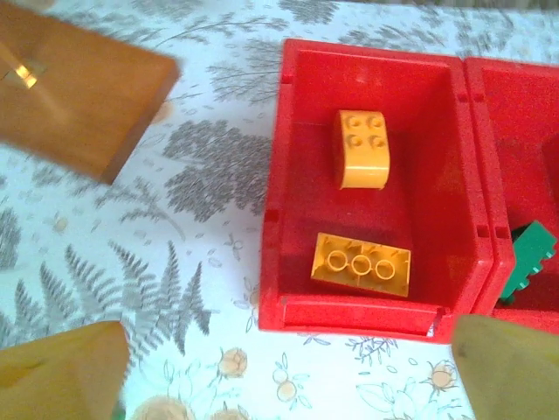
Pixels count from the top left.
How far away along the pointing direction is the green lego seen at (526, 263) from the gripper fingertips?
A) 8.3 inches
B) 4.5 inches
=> B
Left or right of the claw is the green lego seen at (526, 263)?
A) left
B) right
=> B
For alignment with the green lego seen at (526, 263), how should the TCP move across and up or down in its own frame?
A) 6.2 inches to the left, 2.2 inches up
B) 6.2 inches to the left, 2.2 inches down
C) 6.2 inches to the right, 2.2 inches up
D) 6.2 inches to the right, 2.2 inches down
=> D
